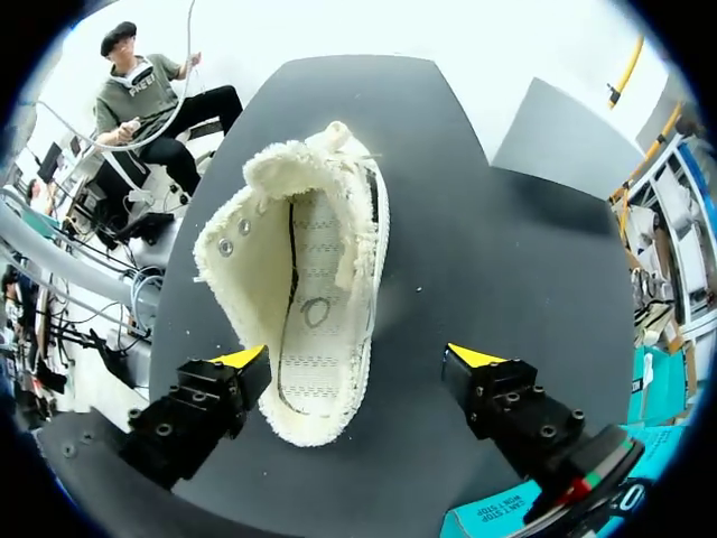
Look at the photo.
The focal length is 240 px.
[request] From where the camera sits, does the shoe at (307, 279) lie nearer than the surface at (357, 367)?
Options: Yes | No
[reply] No
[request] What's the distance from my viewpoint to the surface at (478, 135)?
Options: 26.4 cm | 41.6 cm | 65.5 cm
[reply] 26.4 cm
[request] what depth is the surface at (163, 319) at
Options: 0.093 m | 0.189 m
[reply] 0.189 m
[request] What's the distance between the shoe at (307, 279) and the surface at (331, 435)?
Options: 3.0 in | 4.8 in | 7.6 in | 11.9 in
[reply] 4.8 in
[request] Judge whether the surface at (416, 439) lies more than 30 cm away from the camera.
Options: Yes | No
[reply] No
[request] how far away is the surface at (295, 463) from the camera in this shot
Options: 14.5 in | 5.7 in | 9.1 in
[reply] 5.7 in
